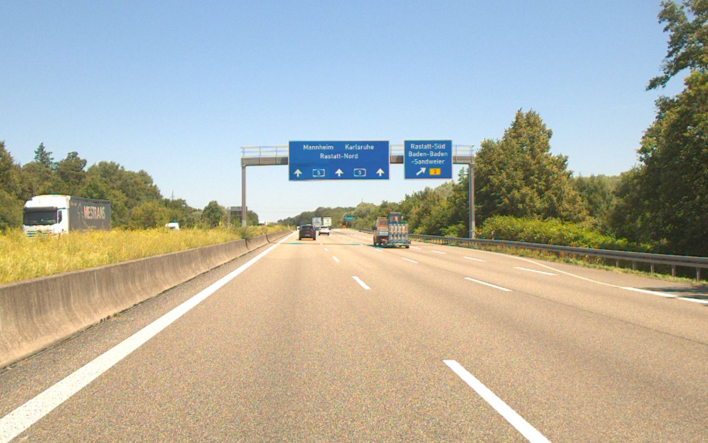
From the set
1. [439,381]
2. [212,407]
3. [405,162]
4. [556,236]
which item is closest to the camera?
[212,407]

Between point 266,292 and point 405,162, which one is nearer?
point 266,292

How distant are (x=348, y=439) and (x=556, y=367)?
13.3ft

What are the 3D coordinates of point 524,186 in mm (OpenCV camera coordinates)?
(16166, -3164, 79896)

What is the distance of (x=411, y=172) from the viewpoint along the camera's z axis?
77.0 meters

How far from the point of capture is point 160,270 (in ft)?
63.7

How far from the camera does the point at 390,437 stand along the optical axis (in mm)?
6193

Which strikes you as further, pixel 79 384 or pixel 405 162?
pixel 405 162

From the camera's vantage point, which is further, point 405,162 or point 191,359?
point 405,162

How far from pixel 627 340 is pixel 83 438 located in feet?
27.7

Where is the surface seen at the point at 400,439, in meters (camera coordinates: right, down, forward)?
(0.34, 1.53, 6.20)

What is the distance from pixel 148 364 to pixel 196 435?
3.32 metres

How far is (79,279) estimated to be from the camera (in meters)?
12.3

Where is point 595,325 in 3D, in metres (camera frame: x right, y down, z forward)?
(3.98, 1.63, 13.88)

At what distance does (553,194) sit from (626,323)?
64.8 metres

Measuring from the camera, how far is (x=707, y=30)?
41084 millimetres

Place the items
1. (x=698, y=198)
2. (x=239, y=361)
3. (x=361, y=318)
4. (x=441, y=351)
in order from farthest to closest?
(x=698, y=198) → (x=361, y=318) → (x=441, y=351) → (x=239, y=361)

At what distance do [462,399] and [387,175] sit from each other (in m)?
69.4

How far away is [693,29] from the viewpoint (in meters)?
43.3

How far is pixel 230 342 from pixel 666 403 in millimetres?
5728

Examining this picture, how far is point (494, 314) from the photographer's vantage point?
15.7 metres

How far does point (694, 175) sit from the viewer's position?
132 ft

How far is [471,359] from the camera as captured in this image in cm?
1002
